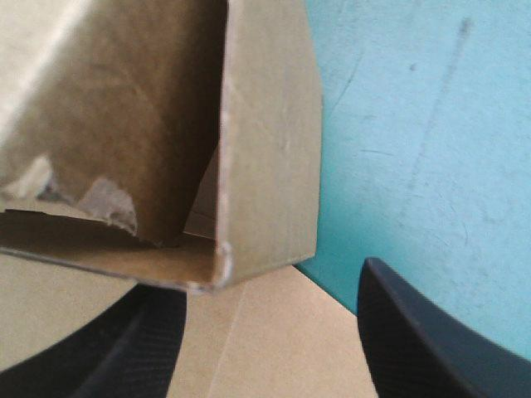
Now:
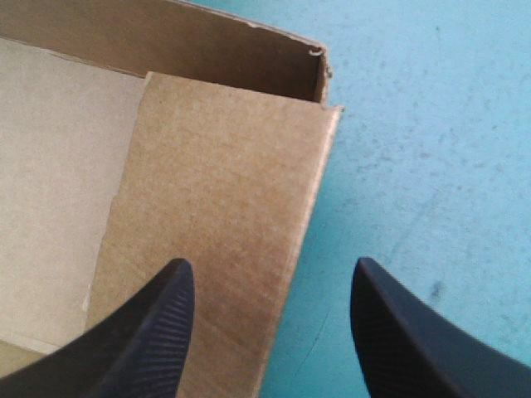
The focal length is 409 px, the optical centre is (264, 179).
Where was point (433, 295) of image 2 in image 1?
[461, 31]
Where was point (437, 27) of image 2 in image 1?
out of view
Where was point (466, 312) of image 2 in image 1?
[495, 46]
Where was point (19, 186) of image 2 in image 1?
out of view
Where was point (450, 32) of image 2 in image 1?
out of view
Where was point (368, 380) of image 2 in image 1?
on the gripper
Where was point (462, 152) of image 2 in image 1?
out of view
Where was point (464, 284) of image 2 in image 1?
[492, 21]
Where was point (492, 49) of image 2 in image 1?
out of view
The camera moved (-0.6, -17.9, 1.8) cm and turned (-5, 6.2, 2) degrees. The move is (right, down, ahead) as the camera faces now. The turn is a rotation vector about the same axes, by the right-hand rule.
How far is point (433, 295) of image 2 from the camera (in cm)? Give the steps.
Match in image 1: (461, 31)
Lens distortion: small
Corrected for the turn = (461, 31) rotated by (5, -6.2, -2) degrees = (409, -9)
Parallax in y = -9 − 295 = -304 px
Pixels from centre = -9 − 179 = -188 px
Depth = (focal length × move down − pixels from centre × move ahead) / parallax = (409 × (-17.9) − (-188) × 1.8) / (-304) = (-7321.1 − (-338.4)) / (-304) = -6982.7 / (-304) = 23.0 cm
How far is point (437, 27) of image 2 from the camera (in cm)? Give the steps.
Match in image 1: out of view, so can't triangulate
Depth by eye ≈ 22.9 cm
